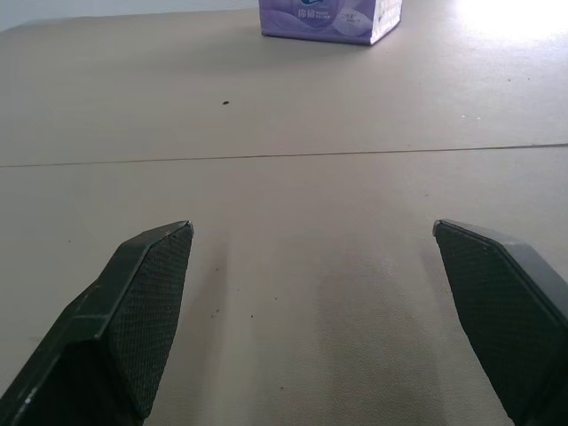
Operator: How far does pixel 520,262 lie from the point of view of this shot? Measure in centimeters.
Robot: The camera is 6.8 cm from pixel 520,262.
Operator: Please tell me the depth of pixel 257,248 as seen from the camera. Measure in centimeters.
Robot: Pixel 257,248 sits about 13.2 cm away.
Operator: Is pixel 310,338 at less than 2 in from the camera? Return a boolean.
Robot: false
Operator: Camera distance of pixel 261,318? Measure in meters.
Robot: About 0.109 m.
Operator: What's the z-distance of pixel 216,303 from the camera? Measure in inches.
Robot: Maybe 4.5 in.
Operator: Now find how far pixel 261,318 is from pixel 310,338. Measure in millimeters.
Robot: About 17 mm, straight-line.
